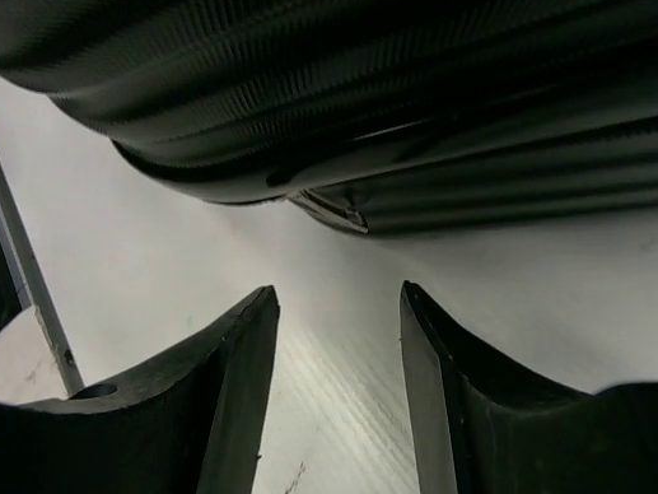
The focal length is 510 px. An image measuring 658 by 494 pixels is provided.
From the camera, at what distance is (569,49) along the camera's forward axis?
0.095m

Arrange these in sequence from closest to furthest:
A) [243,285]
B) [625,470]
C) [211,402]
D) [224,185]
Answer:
[625,470] → [211,402] → [224,185] → [243,285]

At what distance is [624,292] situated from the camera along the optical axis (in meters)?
0.187

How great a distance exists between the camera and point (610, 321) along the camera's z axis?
7.30 inches

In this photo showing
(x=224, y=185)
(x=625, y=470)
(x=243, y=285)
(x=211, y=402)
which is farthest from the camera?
(x=243, y=285)

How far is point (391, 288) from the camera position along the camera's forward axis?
0.231 metres

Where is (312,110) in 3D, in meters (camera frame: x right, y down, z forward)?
(-0.004, -0.032, 0.117)

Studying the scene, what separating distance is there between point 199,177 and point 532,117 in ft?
0.300

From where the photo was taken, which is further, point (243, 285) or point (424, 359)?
point (243, 285)

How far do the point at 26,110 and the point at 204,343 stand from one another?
0.429 m

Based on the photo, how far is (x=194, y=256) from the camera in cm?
29.1

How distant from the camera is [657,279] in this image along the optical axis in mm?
183

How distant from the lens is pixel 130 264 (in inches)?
12.27

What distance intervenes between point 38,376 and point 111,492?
0.953 ft

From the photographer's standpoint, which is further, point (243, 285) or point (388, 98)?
point (243, 285)

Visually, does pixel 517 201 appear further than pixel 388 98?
Yes

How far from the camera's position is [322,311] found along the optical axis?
0.243m

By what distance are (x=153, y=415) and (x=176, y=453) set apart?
1.1cm

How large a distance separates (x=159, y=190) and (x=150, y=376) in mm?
258

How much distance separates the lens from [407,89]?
0.108 m

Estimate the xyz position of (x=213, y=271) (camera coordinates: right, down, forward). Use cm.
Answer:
(-6.3, 1.3, 28.1)

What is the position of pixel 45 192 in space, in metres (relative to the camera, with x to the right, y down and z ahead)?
(-0.207, -0.040, 0.377)

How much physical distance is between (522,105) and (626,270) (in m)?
0.116
